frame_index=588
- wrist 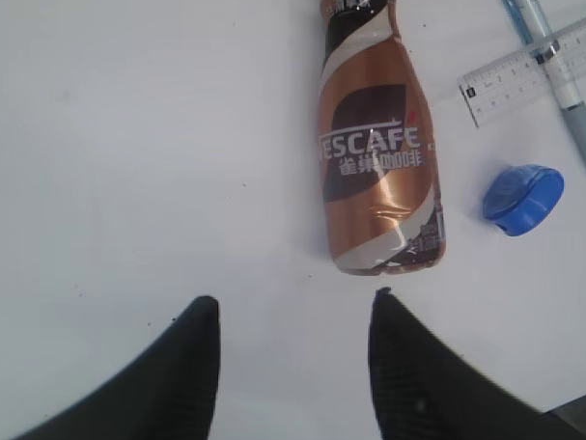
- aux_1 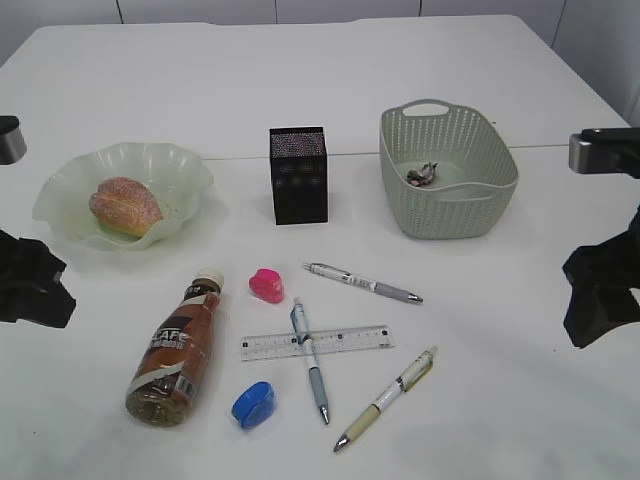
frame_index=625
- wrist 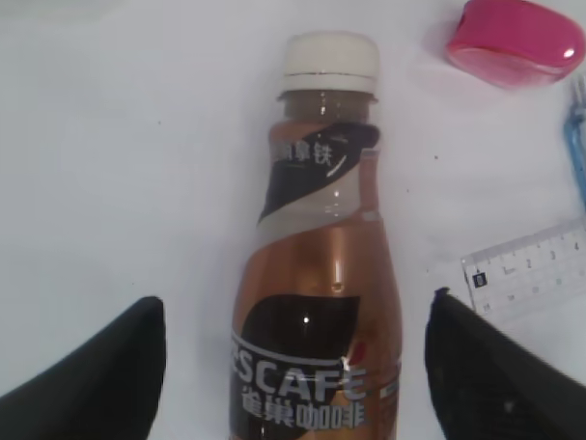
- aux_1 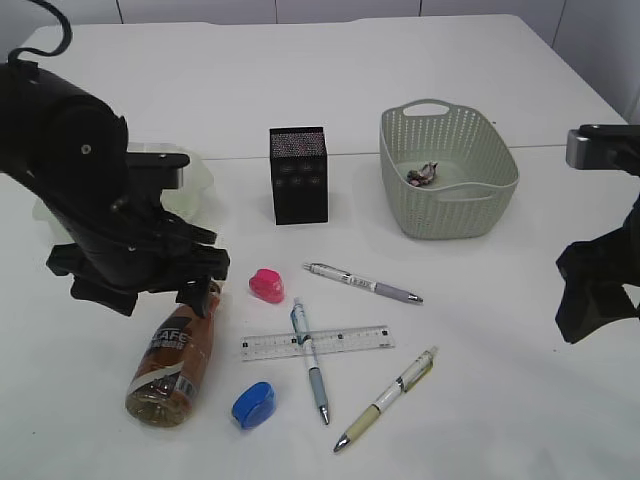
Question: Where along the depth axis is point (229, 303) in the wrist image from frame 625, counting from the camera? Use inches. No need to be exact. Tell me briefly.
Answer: 8 inches, roughly.

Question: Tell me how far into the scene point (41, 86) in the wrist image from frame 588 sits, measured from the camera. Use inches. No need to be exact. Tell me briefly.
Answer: Looks like 9 inches.

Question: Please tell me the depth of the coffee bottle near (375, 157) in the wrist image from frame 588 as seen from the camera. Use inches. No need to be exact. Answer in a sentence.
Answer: I'd say 8 inches.

